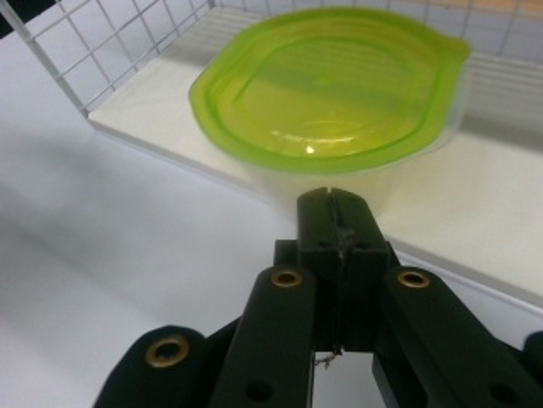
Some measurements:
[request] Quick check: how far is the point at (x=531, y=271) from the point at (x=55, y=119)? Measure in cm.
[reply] I'd say 32.8 centimetres.
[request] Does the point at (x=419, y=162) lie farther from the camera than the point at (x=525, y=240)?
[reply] Yep.
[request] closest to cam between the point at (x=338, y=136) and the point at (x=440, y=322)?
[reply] The point at (x=440, y=322) is nearer the lens.
